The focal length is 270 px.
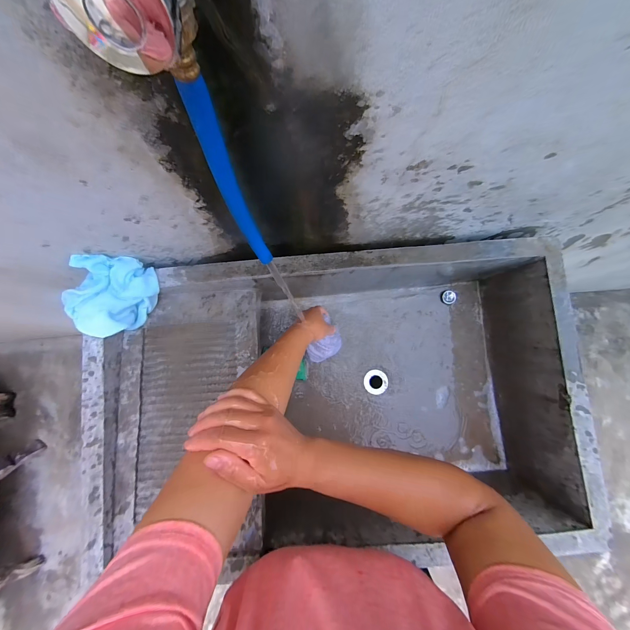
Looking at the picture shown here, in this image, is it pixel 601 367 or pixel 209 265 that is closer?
pixel 209 265

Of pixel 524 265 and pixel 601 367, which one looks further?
pixel 601 367

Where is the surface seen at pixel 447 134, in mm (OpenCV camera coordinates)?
(125, -169, 251)

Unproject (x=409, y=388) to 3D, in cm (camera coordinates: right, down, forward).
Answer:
(23.3, 18.1, 66.2)

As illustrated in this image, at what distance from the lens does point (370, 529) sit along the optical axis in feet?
1.564

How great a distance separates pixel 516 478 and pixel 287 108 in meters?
0.799

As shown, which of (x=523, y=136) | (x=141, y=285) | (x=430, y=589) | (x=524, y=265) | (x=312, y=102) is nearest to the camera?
(x=312, y=102)

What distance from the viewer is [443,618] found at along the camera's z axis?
0.678ft

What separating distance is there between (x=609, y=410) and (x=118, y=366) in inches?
74.96

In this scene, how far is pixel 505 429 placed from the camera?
24.49 inches

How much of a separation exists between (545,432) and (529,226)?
0.393 meters

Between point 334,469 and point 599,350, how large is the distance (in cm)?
169.8

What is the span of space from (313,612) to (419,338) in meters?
0.560

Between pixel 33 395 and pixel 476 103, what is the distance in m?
2.044

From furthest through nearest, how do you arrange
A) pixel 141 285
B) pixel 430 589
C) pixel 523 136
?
pixel 141 285 > pixel 523 136 > pixel 430 589

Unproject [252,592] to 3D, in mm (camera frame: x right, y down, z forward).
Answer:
(-51, 226, 217)

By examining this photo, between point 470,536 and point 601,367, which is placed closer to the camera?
point 470,536

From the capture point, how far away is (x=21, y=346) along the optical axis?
1.342 m

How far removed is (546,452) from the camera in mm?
515

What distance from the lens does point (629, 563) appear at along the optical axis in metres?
1.126

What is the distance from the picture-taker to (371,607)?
21.0 cm

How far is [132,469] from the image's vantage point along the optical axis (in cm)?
48.1

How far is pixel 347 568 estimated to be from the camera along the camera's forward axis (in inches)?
9.55
